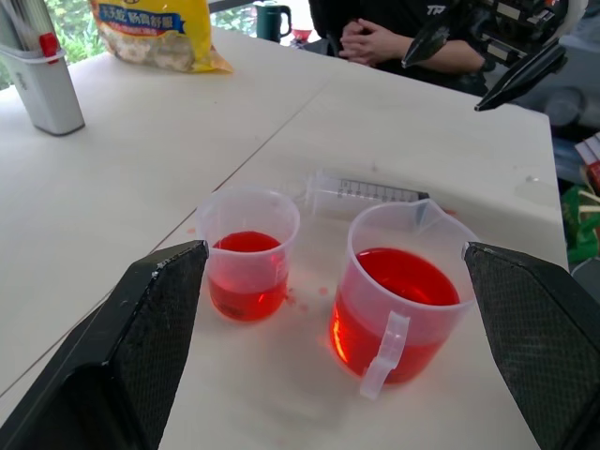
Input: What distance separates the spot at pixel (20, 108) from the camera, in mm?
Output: Approx. 485 mm
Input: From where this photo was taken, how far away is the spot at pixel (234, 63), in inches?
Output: Approx. 26.2 in
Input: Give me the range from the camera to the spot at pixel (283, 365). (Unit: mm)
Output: Approx. 277 mm
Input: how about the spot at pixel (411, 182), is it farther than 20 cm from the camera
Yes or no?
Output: Yes
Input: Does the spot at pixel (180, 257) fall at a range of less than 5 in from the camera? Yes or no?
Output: Yes
